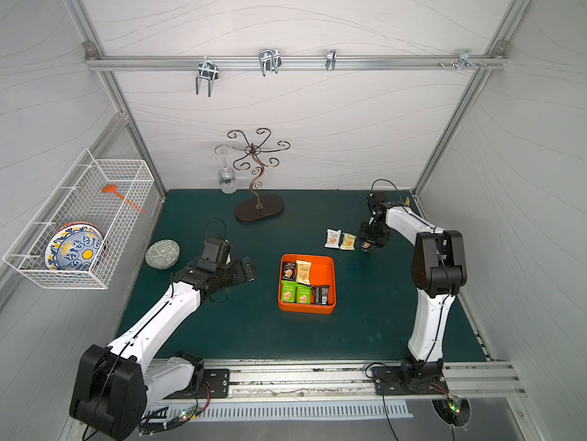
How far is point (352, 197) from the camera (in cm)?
122.1
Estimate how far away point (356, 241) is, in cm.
104.6
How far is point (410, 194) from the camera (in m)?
1.240
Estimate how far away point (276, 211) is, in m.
1.146
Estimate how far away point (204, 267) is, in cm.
64.5
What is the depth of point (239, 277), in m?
0.748
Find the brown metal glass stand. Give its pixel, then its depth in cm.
(270, 207), 116.2 cm
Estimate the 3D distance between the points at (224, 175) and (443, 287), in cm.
73.2
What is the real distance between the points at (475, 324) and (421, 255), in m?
0.562
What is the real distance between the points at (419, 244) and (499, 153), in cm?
51.3
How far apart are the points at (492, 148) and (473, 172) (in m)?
0.097
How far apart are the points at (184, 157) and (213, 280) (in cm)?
68.1
